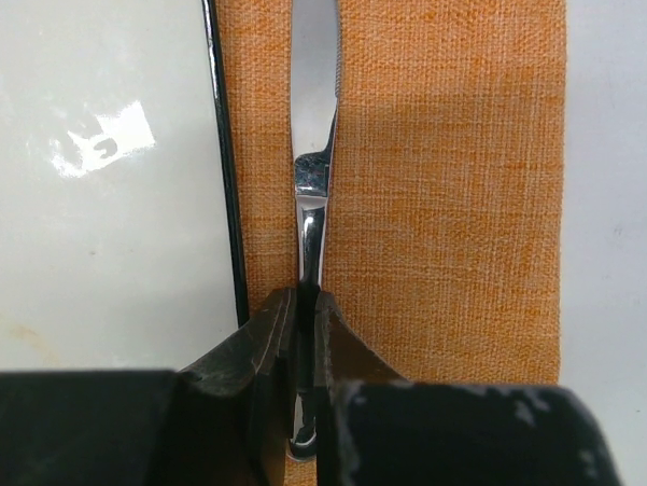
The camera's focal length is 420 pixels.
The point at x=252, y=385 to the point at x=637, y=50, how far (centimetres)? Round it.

19 centimetres

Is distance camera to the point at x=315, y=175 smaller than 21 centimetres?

yes

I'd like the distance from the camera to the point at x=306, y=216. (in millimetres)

140 millimetres

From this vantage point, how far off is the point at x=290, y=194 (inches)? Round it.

6 inches

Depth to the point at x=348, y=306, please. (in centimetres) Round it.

15 centimetres

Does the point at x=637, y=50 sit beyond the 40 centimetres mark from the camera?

no

